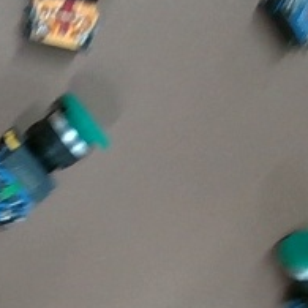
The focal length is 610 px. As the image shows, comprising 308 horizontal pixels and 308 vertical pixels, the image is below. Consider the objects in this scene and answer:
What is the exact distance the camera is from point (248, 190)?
409mm

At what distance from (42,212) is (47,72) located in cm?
8.5

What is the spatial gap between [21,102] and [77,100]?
0.108 feet

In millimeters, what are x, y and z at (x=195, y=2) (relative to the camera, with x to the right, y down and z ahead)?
(22, -86, 360)

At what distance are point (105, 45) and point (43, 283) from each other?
0.15 meters

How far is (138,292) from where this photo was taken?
403mm

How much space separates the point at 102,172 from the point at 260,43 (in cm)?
12.2

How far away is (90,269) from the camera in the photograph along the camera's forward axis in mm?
386

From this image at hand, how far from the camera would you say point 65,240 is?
374 millimetres

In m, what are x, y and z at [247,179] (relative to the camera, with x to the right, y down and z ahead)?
(0.058, 0.017, 0.406)

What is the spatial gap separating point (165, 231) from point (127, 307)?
0.189 feet

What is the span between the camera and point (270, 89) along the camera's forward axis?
0.39 metres

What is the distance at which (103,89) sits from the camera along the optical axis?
0.35m

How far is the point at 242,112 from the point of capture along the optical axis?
0.39 meters

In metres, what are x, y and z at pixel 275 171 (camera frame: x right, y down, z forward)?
(0.077, 0.012, 0.412)

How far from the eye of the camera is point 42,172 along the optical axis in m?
0.33

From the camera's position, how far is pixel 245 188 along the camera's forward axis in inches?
16.05
